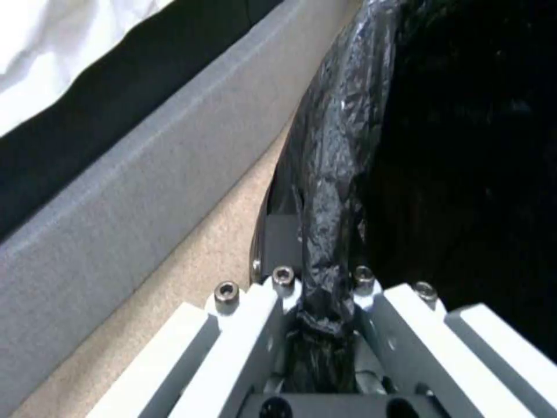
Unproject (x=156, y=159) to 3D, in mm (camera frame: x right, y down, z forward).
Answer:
(-183, -55, 424)

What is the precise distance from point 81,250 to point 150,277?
125 mm

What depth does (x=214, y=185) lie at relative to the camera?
0.533 metres

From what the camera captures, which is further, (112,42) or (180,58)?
(180,58)

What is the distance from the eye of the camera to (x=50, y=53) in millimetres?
281

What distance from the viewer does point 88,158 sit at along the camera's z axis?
14.50 inches

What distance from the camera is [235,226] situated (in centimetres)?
53.3

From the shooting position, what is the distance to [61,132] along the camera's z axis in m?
0.332

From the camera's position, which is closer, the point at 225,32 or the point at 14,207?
the point at 14,207

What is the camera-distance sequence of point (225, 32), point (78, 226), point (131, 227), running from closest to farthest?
point (78, 226) < point (131, 227) < point (225, 32)

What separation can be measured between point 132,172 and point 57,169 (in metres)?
0.086

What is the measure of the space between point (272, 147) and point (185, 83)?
0.231m

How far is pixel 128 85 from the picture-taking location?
0.381 m

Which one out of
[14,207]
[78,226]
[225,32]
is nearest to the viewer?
[14,207]

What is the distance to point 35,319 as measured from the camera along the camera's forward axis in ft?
1.207

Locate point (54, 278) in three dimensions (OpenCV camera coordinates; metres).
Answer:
(-0.295, 0.069, 0.368)

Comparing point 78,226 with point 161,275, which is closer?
point 78,226

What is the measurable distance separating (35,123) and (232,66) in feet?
0.955

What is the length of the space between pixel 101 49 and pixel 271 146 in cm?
37.3

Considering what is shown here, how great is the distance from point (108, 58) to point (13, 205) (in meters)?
0.166

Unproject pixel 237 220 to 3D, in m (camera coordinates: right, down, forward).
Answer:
(-0.077, 0.017, 0.539)

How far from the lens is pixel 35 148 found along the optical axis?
12.43 inches

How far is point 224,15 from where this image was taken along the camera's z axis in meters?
0.484
